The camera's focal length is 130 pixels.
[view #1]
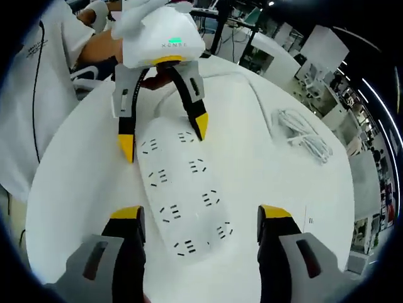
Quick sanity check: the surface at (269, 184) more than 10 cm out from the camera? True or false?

true

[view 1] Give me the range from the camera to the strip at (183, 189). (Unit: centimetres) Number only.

15.0

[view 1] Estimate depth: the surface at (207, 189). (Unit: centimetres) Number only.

15.9

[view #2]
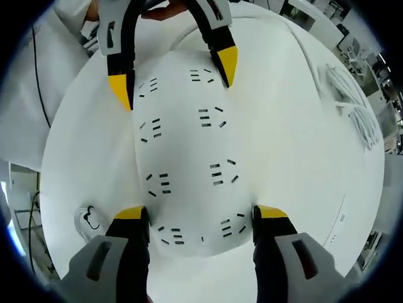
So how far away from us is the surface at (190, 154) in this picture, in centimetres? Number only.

10.0

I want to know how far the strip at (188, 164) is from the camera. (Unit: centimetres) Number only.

9.9

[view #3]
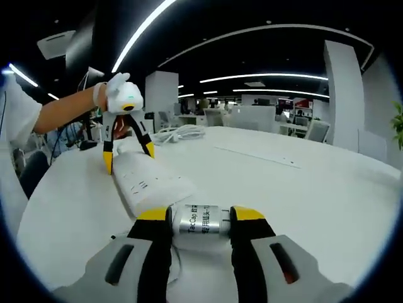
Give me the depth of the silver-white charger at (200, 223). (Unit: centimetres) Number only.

9.0

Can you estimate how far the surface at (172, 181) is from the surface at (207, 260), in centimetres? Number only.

11.3

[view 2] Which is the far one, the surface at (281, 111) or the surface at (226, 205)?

surface at (281, 111)

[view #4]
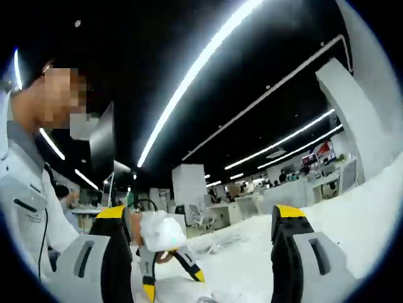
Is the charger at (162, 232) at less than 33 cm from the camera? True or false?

true

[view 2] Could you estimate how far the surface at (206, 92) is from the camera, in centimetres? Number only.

10.9

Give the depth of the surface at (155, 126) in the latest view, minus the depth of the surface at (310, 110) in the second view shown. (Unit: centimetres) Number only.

271.5

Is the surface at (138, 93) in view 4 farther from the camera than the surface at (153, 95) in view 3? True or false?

false

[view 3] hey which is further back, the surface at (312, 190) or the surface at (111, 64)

surface at (111, 64)

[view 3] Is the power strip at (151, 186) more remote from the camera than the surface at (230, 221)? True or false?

true

